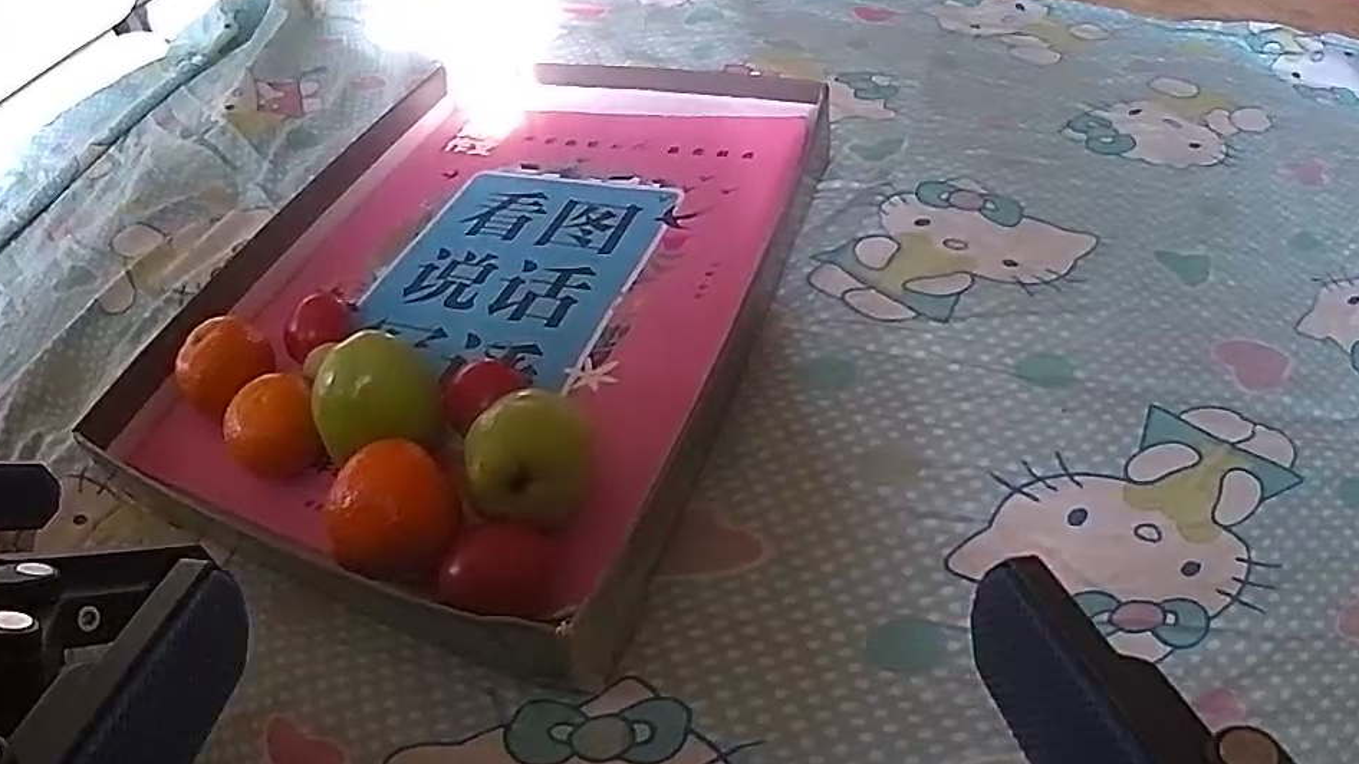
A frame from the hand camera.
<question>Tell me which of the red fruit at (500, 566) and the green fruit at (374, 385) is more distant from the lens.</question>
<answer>The green fruit is further away.</answer>
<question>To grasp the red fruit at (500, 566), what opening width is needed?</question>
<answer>It's about 3.1 centimetres across.</answer>
